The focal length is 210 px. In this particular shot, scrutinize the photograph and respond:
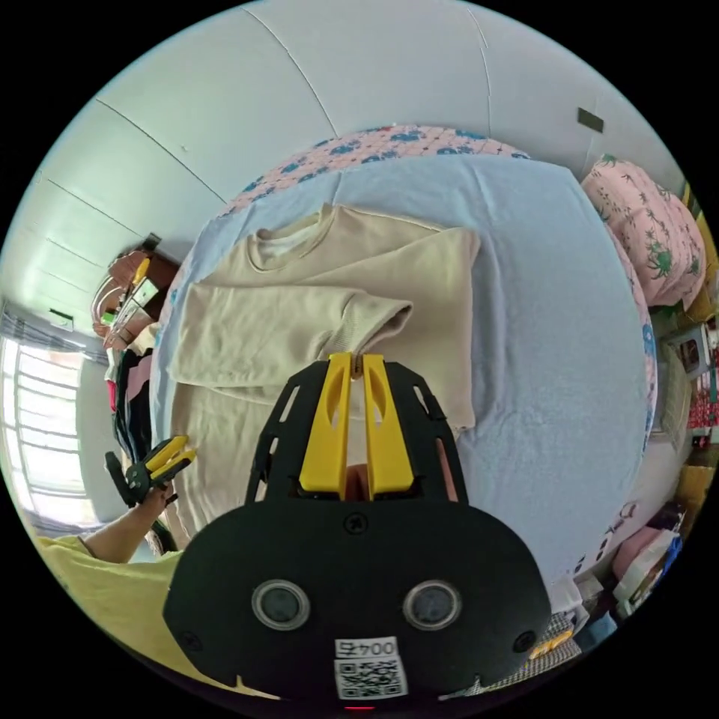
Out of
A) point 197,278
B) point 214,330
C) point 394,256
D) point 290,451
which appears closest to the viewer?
point 290,451

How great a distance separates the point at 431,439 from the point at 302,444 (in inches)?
1.86

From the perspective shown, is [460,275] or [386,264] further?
[386,264]

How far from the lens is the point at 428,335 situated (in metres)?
0.217

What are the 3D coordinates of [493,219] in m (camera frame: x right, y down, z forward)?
(0.204, -0.219, 0.233)

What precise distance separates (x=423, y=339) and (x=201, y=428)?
437 millimetres

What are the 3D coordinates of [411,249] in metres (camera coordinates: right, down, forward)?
(0.066, -0.146, 0.240)

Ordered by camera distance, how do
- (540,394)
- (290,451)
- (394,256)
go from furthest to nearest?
1. (394,256)
2. (540,394)
3. (290,451)

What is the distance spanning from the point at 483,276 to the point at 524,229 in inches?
4.98

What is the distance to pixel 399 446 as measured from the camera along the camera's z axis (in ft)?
0.228

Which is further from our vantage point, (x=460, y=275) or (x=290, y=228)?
(x=290, y=228)

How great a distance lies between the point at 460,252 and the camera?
0.211 m

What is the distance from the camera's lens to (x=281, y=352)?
0.281 metres

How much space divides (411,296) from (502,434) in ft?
0.623

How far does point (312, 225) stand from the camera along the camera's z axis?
0.330 meters

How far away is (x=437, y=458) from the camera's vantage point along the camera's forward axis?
6.5cm

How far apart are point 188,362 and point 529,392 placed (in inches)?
23.09

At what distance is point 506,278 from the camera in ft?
0.711

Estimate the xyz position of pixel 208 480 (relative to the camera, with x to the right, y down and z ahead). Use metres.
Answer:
(-0.304, 0.235, 0.314)

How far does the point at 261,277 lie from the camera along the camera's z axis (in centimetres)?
34.7

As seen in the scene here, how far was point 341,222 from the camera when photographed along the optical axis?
0.983 ft

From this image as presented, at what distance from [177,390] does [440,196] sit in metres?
0.654

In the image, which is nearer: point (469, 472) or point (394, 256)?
point (469, 472)
